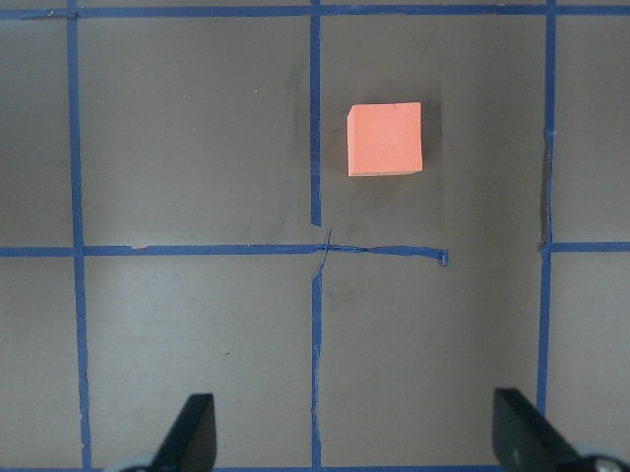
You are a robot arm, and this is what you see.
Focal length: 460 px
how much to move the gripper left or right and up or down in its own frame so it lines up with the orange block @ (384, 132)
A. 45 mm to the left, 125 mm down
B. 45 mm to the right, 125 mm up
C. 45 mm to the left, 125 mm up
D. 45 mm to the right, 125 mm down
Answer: B
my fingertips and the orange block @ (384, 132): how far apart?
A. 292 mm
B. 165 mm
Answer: A
